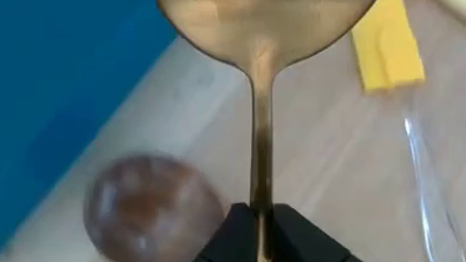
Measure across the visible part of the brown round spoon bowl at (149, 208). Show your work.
Actual size: about 5.8 cm
Opposite edges: (111, 260), (188, 164)
Size in the image = sqrt((188 - 111)^2 + (260 - 164)^2) = 123 px
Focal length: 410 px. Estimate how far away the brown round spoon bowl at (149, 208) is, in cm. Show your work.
Distance from the camera = focal length * actual size / size in the image = 410 * 5.8 / 123 = 19.3 cm
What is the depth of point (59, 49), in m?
0.228
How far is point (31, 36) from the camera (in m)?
0.230
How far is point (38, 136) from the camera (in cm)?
15.7
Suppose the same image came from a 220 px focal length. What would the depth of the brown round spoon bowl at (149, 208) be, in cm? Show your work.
Distance from the camera = focal length * actual size / size in the image = 220 * 5.8 / 123 = 10.4 cm
